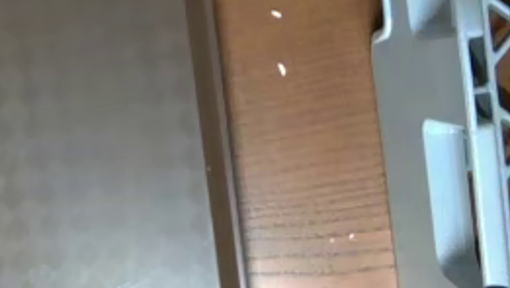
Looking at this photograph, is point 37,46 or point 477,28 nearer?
point 477,28

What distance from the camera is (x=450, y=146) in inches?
10.04

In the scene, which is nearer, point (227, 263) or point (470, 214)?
point (470, 214)

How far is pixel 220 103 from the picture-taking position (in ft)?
1.044

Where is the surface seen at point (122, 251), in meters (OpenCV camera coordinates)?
(-0.069, 0.056, 0.325)

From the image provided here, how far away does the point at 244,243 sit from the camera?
331mm

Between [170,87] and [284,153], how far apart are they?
66 mm

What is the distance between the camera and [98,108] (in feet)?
1.035

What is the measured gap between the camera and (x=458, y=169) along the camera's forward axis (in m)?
0.247

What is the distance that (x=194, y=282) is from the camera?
32.9 centimetres

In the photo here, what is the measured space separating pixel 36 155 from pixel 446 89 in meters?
0.198

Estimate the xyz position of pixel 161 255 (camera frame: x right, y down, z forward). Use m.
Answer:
(-0.049, 0.057, 0.326)

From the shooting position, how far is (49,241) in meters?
0.323

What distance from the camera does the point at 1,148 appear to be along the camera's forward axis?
31.5cm

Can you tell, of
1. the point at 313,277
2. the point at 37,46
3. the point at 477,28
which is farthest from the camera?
the point at 313,277

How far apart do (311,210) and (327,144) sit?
0.034 metres

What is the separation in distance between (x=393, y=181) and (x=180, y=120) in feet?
0.349
